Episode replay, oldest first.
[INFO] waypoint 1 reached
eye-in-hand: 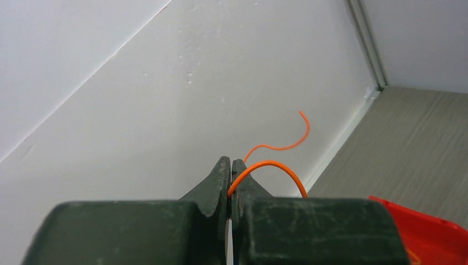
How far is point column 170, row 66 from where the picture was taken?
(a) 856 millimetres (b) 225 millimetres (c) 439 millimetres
(c)

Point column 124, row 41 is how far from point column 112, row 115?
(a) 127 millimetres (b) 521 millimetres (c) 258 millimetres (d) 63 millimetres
(a)

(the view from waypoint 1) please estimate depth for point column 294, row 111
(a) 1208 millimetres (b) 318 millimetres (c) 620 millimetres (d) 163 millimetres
(c)

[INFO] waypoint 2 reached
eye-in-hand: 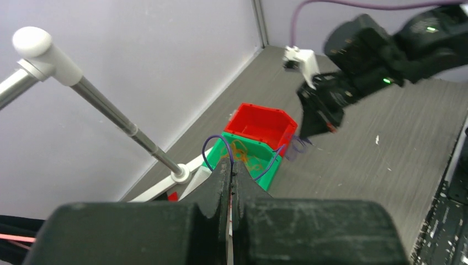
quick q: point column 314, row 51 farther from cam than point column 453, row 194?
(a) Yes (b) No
(a)

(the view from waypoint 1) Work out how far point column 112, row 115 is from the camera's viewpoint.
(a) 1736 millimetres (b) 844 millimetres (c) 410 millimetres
(c)

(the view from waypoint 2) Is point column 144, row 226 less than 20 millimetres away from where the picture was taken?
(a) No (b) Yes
(a)

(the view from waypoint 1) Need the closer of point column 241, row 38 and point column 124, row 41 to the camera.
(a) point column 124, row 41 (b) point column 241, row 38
(a)

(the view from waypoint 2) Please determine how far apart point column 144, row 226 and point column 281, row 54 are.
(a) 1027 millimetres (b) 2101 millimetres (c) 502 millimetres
(a)

